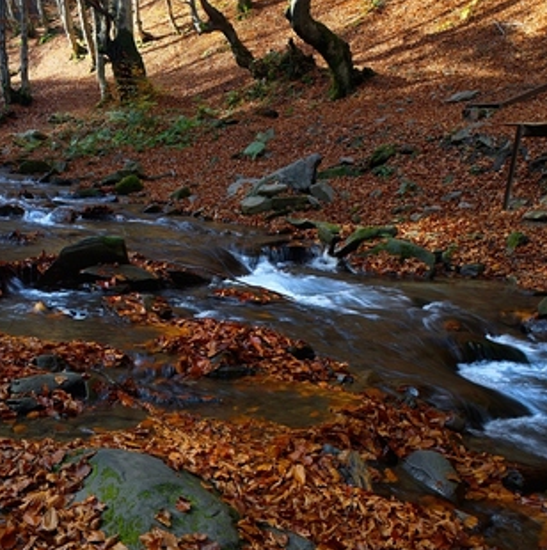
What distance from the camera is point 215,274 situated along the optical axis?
1117 cm

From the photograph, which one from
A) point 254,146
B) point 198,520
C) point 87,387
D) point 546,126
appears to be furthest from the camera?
point 254,146

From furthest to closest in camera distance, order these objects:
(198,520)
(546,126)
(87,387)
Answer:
(546,126), (87,387), (198,520)

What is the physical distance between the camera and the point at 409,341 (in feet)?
29.1

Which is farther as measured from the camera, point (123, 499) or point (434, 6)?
point (434, 6)

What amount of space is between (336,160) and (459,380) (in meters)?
8.82

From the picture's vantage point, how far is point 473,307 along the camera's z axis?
10141mm

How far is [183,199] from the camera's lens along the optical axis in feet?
51.5

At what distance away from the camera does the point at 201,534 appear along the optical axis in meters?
3.96

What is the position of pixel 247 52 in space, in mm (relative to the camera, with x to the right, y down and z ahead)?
(-919, -6677, 22774)

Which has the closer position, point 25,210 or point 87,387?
point 87,387

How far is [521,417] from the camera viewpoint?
24.2 ft

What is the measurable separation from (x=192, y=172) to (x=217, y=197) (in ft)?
7.44

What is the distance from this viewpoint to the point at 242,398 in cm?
672

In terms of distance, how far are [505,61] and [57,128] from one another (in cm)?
1306

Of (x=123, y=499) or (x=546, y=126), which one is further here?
(x=546, y=126)

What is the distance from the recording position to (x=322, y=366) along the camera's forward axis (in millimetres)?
7618

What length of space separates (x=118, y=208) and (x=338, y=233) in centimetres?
501

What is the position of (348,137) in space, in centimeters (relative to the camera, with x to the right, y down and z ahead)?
(157, -299, 1685)

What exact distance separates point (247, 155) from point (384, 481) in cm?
1307

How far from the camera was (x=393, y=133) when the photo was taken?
53.3 ft

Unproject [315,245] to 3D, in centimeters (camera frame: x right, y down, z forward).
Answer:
(65, -46, 1264)

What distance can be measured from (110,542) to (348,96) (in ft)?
54.7
